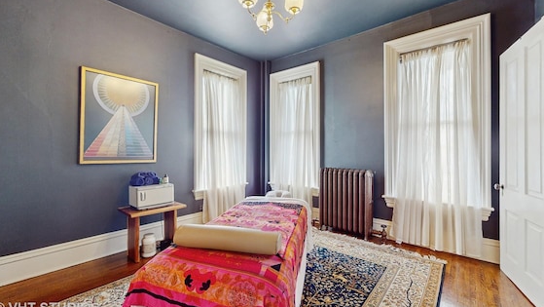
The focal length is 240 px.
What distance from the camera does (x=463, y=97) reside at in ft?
8.73

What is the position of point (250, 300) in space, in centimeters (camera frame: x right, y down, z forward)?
(-9, 64, 106)

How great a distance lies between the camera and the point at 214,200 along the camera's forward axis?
3.68 metres

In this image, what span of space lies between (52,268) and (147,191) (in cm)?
106

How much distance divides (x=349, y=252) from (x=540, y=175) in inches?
68.5

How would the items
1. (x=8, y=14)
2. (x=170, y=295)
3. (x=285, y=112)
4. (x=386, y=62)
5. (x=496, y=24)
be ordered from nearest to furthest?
(x=170, y=295), (x=8, y=14), (x=496, y=24), (x=386, y=62), (x=285, y=112)

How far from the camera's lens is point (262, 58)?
4.41 metres

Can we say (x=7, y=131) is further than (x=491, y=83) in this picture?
No

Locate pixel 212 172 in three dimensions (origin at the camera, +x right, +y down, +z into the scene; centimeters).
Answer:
(-91, 30, 370)

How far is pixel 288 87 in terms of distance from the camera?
14.0ft

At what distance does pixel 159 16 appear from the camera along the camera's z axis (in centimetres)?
298

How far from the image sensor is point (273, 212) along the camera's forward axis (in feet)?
6.79

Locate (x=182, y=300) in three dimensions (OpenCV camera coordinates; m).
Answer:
(-0.42, 0.70, 1.15)

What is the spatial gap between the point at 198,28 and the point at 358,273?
3.50 meters

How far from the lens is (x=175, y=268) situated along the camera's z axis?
123cm

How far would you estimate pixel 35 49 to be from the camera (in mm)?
2233

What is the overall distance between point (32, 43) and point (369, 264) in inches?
152

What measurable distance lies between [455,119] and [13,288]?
4.53m

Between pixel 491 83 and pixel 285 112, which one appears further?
pixel 285 112

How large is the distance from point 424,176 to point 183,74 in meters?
3.43

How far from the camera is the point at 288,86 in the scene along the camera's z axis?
4.26 m

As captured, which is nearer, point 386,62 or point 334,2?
point 334,2

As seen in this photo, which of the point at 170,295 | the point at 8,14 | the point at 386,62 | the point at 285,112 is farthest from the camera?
the point at 285,112
